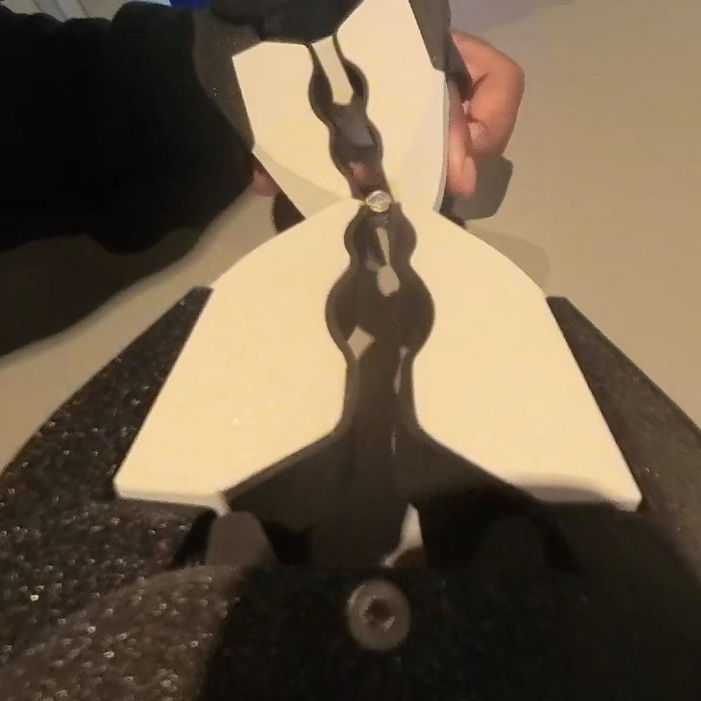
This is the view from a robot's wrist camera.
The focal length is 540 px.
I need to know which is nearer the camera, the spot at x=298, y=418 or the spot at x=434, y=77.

The spot at x=298, y=418 is nearer the lens.

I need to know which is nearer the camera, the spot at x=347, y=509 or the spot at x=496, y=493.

The spot at x=496, y=493 is nearer the lens.

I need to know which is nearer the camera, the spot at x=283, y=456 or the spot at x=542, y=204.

The spot at x=283, y=456 is nearer the lens.

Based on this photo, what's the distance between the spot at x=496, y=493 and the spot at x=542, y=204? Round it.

Around 20 centimetres, point to point.

